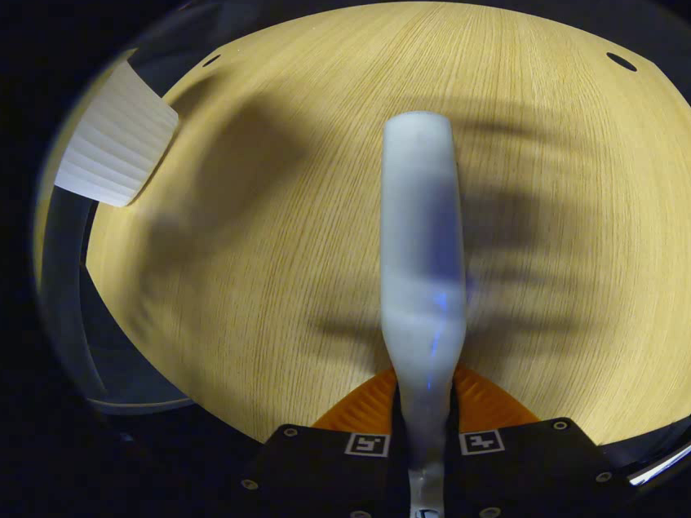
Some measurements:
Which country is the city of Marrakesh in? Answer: Marrakesh is in Morocco.
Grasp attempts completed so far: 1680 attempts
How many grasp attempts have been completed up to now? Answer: So far, 1680 grasp attempts have been completed.
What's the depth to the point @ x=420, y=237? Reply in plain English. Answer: From the viewpoint of this photo, the point @ x=420, y=237 is 9.5 cm away.
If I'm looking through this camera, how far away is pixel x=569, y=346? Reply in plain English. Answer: Pixel x=569, y=346 lies at roughly 9.8 cm from the camera.
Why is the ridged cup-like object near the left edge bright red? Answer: It isn't red; the ridged object on the left is white.
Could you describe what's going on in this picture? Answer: A gripper with orange pads is holding a long, smooth, whitish object over a pale wood-grain surface. A white ridged object sits off to the left, and soft shadows fall across the surface. The edges of the view are dark.
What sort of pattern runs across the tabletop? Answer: It has a fine, streaky wood grain.
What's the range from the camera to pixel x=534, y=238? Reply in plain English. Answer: Pixel x=534, y=238 appears at a camera distance of 11.4 cm.
